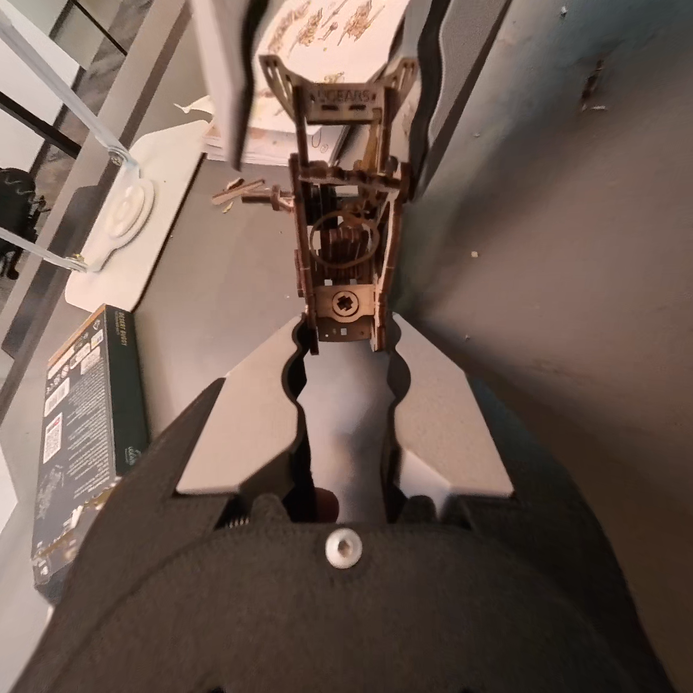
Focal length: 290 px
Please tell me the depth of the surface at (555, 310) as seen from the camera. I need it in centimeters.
I'd say 12.3 cm.
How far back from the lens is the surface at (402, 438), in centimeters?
It's about 7.3 cm away.
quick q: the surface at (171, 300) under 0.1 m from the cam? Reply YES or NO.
NO
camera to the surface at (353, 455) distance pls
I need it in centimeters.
The camera is 14.6 cm from the surface at (353, 455).
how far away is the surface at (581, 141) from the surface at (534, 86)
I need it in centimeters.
Roughly 4.7 cm.
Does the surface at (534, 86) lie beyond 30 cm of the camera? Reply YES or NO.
NO
